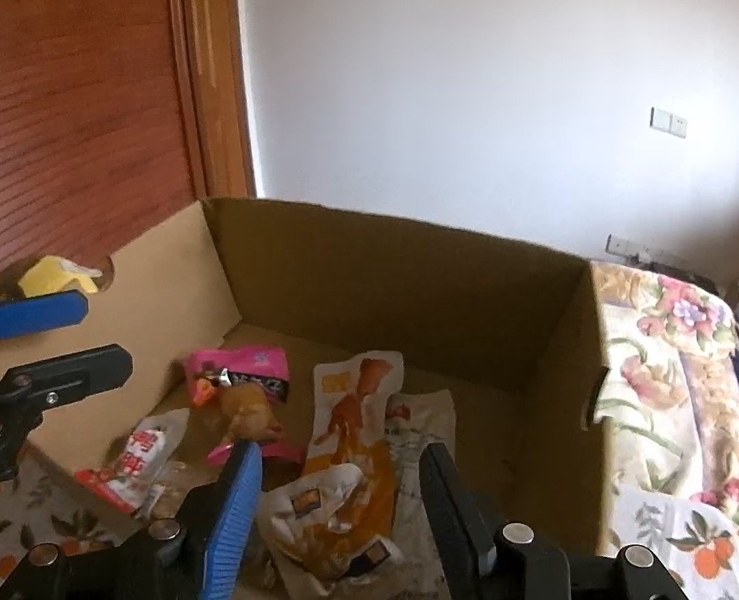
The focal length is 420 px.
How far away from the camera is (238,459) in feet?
0.33

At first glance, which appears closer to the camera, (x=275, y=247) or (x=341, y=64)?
(x=275, y=247)

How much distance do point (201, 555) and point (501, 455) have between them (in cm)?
24.0

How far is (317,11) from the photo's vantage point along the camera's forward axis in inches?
63.02

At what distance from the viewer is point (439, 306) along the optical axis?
29.6 centimetres

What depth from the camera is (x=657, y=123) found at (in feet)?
4.33

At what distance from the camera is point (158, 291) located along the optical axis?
0.29 meters

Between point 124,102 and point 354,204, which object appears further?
point 354,204

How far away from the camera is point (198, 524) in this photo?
72 mm

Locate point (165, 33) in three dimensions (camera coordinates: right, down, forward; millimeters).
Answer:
(-485, -679, 807)

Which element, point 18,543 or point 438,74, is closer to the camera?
point 18,543

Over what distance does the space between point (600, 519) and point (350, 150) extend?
2005 mm

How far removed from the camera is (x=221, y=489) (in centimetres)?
8.5

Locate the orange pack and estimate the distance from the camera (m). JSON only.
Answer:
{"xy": [333, 527], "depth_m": 0.190}

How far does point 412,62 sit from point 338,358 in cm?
167.3

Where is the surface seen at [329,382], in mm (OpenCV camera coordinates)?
(-29, 61, 307)

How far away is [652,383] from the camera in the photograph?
67.6cm

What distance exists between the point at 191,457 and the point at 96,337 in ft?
0.34
